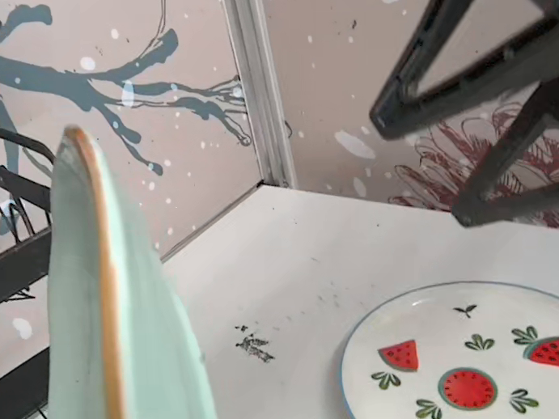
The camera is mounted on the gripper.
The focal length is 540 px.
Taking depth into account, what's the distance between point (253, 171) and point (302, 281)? 30.9 cm
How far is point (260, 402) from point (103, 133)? 38.1 cm
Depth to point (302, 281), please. 61.8 cm
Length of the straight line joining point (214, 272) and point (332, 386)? 24.5 cm
